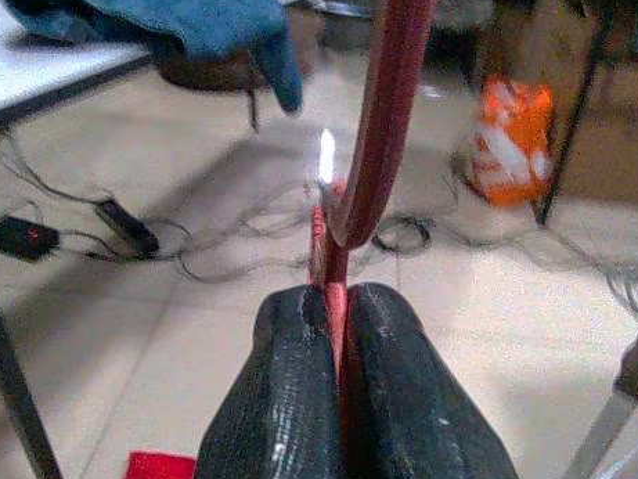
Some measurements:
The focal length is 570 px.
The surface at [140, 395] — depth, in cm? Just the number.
100.8
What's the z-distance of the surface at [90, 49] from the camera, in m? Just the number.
0.582
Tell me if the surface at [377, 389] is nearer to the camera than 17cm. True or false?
True
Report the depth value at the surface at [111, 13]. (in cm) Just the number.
55.6
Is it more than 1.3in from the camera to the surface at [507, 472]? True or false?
True
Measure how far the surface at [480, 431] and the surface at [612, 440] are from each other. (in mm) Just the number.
761
